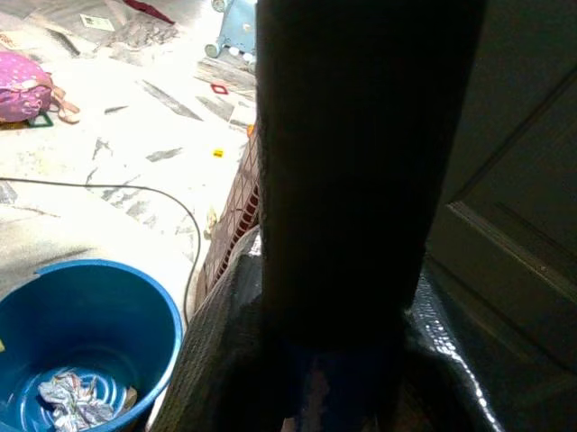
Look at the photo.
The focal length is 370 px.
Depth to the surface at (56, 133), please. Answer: about 1138 millimetres
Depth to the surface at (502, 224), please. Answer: about 442 millimetres
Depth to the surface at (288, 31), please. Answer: about 54 millimetres
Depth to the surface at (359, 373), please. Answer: about 61 millimetres
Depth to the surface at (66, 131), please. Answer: about 1160 millimetres
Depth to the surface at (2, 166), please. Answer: about 986 millimetres
